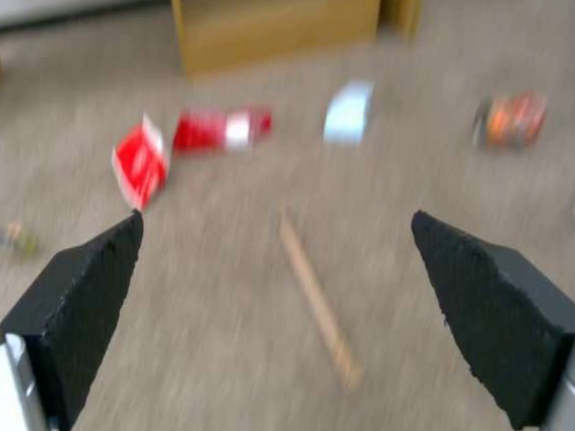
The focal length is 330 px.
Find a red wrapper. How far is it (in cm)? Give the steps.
Pixel: (142, 158)
Endpoints: (119, 144), (164, 183)
Apparent size = √((164 - 119)² + (183 - 144)²) = 60 px
Real size ≈ 12.6 cm
Depth = focal length · real size / apparent size = 330 · 12.6 / 60 = 69.3 cm
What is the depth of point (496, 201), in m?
0.555
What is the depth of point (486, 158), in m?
0.618
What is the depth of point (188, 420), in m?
0.399
